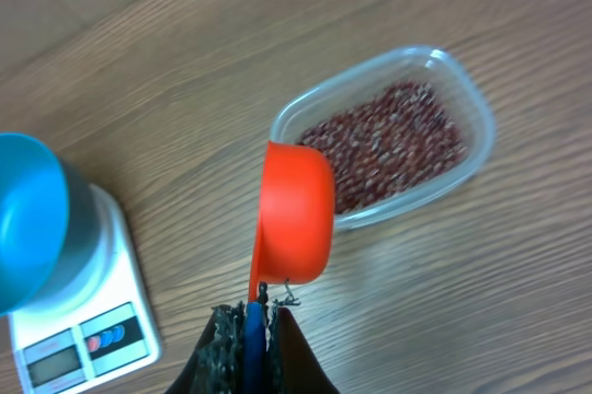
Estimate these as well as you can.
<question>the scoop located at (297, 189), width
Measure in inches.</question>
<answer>1.1 in wide.</answer>
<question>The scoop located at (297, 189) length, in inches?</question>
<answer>Around 2.1 in long.</answer>
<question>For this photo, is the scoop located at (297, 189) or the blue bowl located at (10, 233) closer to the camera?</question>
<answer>Looks like the scoop.</answer>
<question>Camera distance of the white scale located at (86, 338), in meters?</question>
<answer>0.355 m from the camera.</answer>
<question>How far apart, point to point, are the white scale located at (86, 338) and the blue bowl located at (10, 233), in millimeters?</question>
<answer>It comes to 142 mm.</answer>
